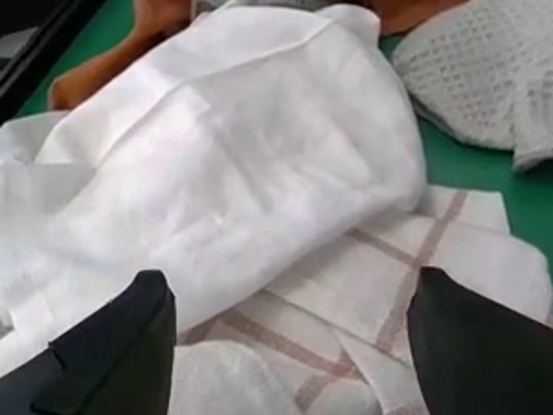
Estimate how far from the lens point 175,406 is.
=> About 7.0 in from the camera.
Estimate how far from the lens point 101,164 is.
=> About 10.6 in from the camera.
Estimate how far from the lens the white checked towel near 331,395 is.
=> About 8.3 in from the camera.
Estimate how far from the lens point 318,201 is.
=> About 10.2 in from the camera.
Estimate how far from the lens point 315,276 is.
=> About 9.7 in from the camera.
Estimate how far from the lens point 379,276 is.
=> About 10.0 in from the camera.
